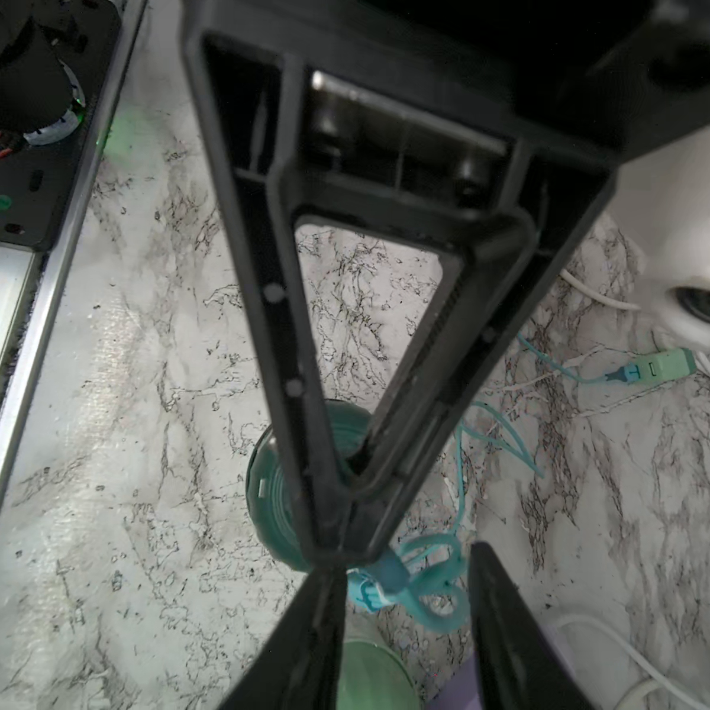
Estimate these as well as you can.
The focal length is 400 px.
| pre-approach TCP alignment for the mint green grinder near x=378, y=676 | left 1.7 centimeters, then down 15.1 centimeters |
| fingertips to the mint green grinder near x=378, y=676 along approach axis | 5.2 centimeters |
